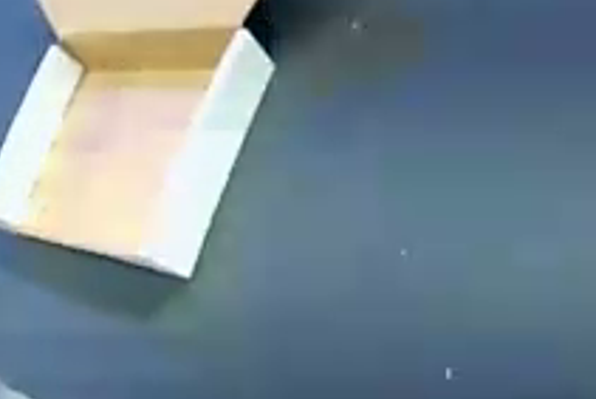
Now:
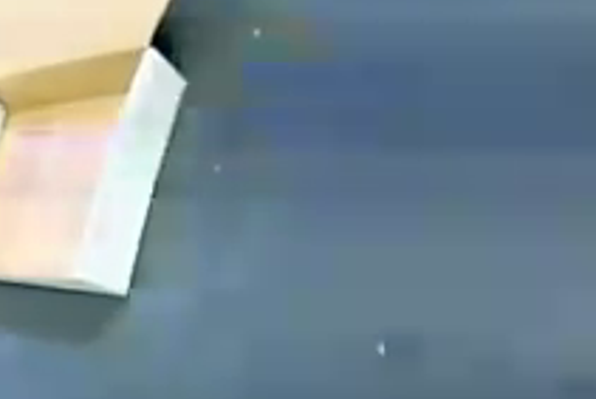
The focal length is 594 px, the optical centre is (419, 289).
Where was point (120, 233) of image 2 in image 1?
[191, 212]
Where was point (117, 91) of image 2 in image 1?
[203, 66]
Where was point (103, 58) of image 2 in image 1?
[192, 31]
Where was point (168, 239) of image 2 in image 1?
[238, 222]
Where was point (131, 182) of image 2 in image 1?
[208, 162]
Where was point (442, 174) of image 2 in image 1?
[529, 198]
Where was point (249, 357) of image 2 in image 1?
[311, 357]
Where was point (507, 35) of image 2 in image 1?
out of view
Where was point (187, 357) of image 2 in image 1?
[246, 348]
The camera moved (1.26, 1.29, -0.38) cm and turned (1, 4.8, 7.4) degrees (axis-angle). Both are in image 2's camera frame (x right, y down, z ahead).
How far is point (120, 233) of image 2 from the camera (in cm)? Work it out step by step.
Match in image 1: (191, 212)
Lens distortion: too large to triangulate
Depth by eye ~ 30.7 cm
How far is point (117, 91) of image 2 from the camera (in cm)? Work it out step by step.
Match in image 1: (203, 66)
Lens distortion: too large to triangulate
Depth by eye ~ 34.4 cm
